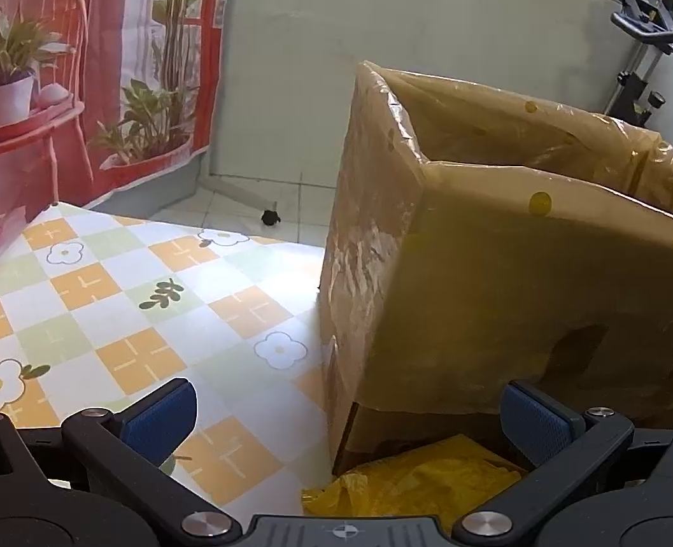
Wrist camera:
What's the z-distance of pixel column 600, row 160 from the camera?
a. 59.7 centimetres
b. 97.7 centimetres
c. 36.5 centimetres
c
Which one's further back, pixel column 433, row 177 or pixel column 479, row 408?
a. pixel column 479, row 408
b. pixel column 433, row 177
a
whether pixel column 580, row 146 is farther from the viewer than pixel column 400, row 51
a. No
b. Yes
a
pixel column 304, row 181 further than 70 centimetres from cam
a. No
b. Yes
b
Can you tell how far pixel column 572, row 340 is from the camera?
a. 31.7 centimetres
b. 21.9 centimetres
b
